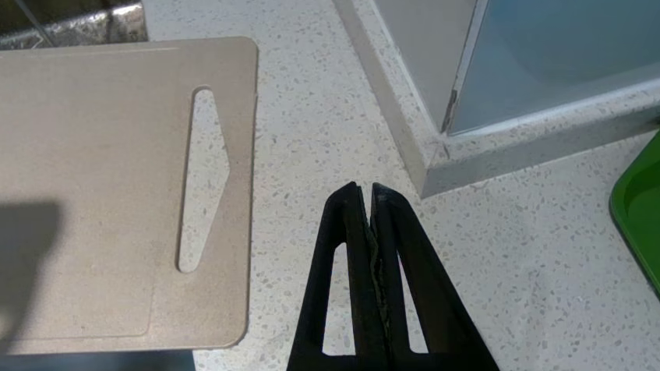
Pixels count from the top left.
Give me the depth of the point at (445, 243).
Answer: 13.5 inches
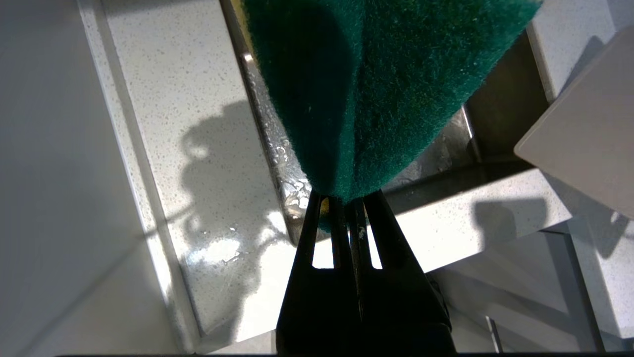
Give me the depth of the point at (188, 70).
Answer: 14.8 inches
